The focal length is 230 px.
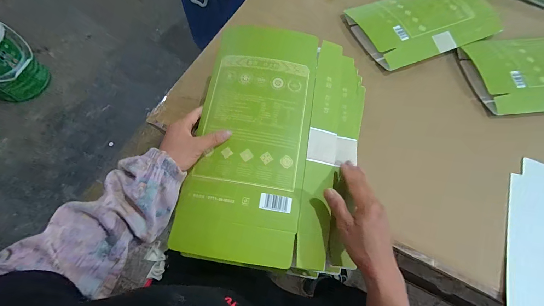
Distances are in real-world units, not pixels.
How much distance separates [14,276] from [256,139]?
27.9cm

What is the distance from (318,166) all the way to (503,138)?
48.3 centimetres

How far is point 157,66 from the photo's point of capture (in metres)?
1.461

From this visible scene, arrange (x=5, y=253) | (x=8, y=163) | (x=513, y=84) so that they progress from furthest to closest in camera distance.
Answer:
(x=8, y=163), (x=513, y=84), (x=5, y=253)

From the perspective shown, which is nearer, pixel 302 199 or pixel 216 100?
pixel 302 199

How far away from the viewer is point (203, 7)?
112.1 cm

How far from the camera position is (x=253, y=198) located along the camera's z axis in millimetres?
332

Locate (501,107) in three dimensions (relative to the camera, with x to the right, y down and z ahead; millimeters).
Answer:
(535, -105, 545)

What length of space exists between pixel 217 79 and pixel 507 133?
0.643m

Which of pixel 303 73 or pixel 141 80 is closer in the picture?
pixel 303 73

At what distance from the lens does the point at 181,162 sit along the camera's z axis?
0.311 meters

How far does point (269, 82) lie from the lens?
15.13 inches

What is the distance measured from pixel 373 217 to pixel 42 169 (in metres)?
1.589

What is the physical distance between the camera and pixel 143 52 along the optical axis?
1.507 metres

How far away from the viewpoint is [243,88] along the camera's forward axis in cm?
38.2

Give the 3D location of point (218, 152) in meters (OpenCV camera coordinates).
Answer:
(-0.081, -0.001, 0.351)

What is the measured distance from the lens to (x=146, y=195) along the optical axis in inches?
10.73

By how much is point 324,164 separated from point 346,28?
47.2cm

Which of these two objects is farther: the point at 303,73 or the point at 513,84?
the point at 513,84

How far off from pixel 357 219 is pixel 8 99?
192.5 cm

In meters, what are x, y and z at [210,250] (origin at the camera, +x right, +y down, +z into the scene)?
(-0.083, 0.133, 0.318)

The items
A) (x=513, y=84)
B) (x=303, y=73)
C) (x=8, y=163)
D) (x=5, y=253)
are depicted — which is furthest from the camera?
(x=8, y=163)

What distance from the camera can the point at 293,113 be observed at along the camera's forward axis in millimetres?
371
